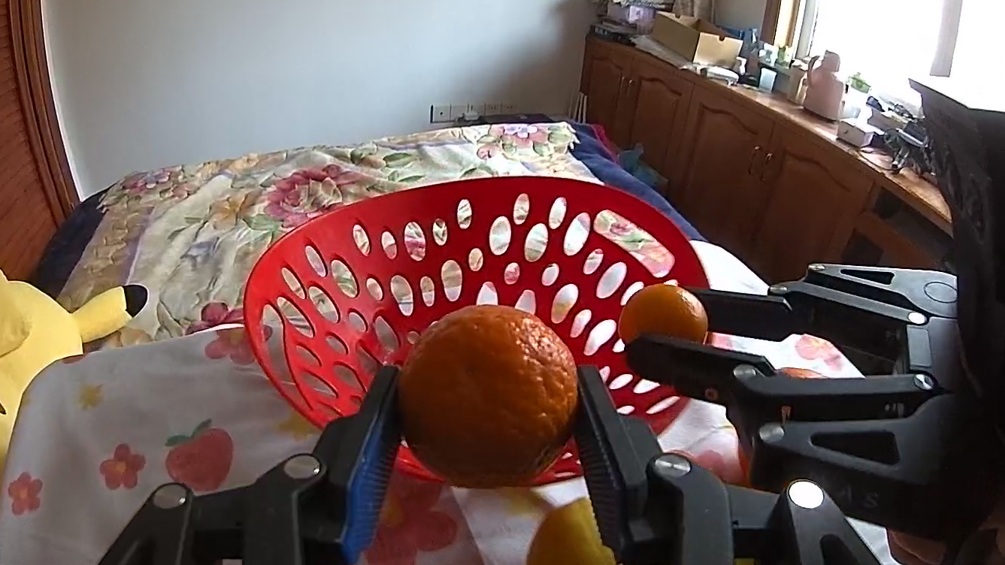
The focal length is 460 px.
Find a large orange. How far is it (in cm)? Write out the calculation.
Position in the image: (488, 383)
Edges: (399, 396), (576, 396)
Span in pixels = 576 − 399 = 177 px
True span ≈ 3.9 cm
Depth = focal length × true span ÷ span in pixels = 460 × 3.9 ÷ 177 = 10.1 cm
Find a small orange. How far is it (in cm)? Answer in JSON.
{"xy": [664, 308], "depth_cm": 16.0}
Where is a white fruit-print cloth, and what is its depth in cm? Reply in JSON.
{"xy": [116, 424], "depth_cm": 22.1}
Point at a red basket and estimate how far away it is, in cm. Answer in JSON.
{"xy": [358, 281], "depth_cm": 29.2}
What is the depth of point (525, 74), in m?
2.080
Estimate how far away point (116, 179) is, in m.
1.607
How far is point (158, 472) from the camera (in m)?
0.204
